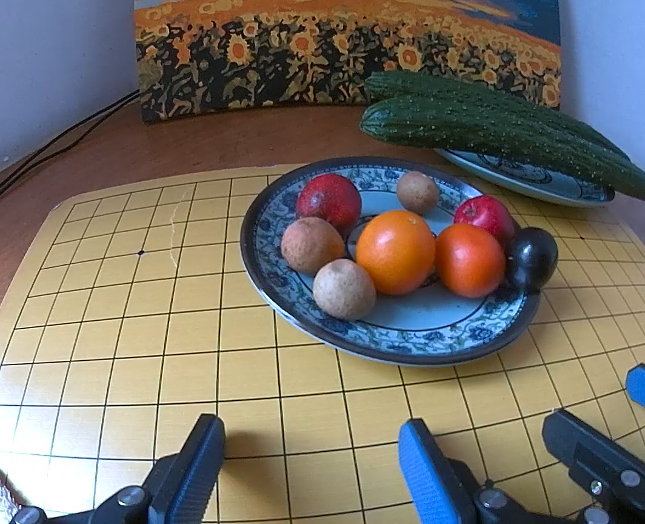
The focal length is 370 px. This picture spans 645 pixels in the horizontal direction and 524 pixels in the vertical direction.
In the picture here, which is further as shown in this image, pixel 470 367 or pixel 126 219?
pixel 126 219

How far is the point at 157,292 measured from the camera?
0.536 feet

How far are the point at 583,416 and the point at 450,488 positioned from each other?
0.10 meters

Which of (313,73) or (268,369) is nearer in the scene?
(268,369)

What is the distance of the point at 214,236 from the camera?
0.633ft

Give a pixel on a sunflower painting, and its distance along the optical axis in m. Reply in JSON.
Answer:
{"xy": [344, 18], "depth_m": 0.321}

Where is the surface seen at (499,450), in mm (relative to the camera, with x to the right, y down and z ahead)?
(67, 67, 113)

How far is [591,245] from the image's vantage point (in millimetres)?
212

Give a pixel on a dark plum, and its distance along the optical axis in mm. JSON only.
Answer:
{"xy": [531, 259], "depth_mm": 142}

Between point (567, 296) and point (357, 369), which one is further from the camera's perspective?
point (567, 296)

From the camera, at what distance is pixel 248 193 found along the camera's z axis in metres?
0.22

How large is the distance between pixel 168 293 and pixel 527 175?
0.877 ft

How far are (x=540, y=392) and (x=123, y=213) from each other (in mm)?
249

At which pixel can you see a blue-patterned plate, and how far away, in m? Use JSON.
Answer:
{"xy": [404, 333], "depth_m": 0.145}

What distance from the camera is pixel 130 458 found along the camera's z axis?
10.5 cm

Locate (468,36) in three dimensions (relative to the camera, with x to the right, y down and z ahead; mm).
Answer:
(162, -262, 340)

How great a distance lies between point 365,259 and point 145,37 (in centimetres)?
33.4

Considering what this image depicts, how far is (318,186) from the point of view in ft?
0.56

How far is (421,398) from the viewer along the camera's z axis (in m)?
0.13

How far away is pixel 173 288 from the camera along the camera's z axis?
0.542 ft
